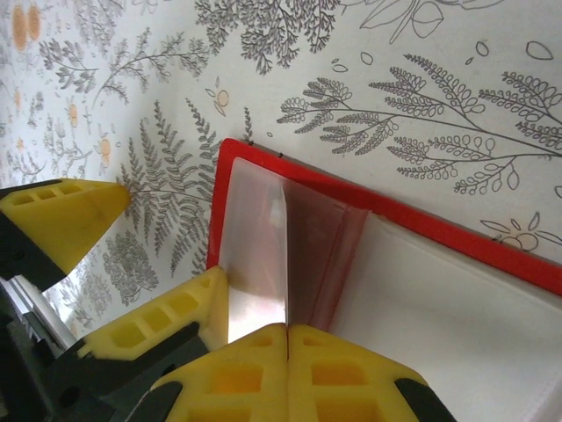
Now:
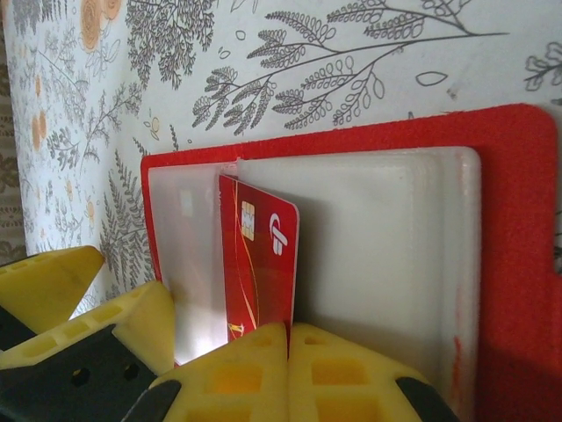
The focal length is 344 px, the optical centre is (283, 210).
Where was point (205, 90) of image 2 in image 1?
[304, 93]
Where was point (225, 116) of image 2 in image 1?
[324, 129]
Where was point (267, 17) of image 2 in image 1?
[406, 56]
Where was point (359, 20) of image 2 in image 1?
[514, 111]
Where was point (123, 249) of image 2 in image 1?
[150, 203]
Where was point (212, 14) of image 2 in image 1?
[332, 18]
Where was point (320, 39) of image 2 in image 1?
[464, 108]
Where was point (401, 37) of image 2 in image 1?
[554, 147]
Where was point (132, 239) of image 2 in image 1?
[165, 198]
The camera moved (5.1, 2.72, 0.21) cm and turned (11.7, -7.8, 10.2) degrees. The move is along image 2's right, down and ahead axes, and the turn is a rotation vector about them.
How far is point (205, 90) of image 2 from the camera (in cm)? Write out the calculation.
Match in image 1: (304, 93)
Lens distortion: small
Without the rotation = (304, 93) rotated by (-11.7, 7.8, -10.2) degrees = (335, 160)
Disparity in x = 335 − 205 = 130 px
Pixels from centre = 335 − 283 = 52 px
Depth = (focal length × move right − pixels from centre × move ahead) / disparity = (344 × 5.1 − 52 × 0.21) / 130 = (1754.4 − 10.92) / 130 = 1743.48 / 130 = 13.4 cm
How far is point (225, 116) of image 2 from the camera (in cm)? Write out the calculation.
Match in image 1: (324, 129)
Lens distortion: small
Without the rotation = (324, 129) rotated by (-11.7, 7.8, -10.2) degrees = (362, 189)
Disparity in x = 362 − 225 = 137 px
Pixels from centre = 362 − 283 = 79 px
Depth = (focal length × move right − pixels from centre × move ahead) / disparity = (344 × 5.1 − 79 × 0.21) / 137 = (1754.4 − 16.59) / 137 = 1737.81 / 137 = 12.7 cm
